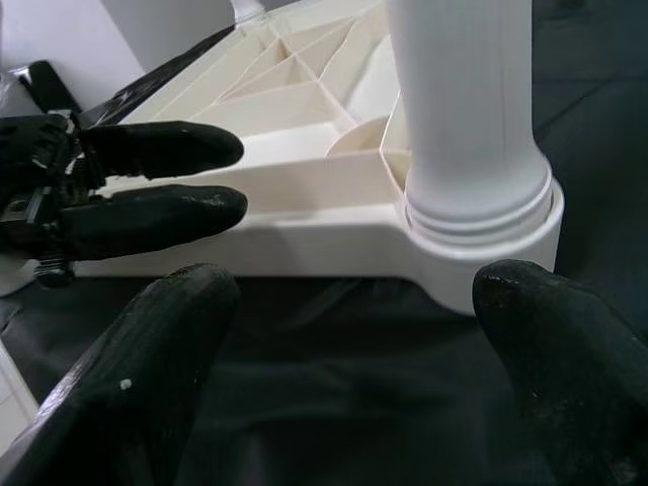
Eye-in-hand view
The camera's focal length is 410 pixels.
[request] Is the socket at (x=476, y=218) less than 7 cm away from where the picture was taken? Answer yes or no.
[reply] No.
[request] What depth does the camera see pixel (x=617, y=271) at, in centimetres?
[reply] 14.4 cm.
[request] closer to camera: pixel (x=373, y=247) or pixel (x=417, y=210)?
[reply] Pixel (x=417, y=210).
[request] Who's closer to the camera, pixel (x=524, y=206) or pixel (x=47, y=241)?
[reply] Pixel (x=524, y=206).
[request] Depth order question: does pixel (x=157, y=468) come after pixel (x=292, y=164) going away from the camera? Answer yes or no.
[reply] No.
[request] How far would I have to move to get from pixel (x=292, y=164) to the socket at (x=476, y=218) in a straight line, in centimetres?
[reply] 8.7 cm.
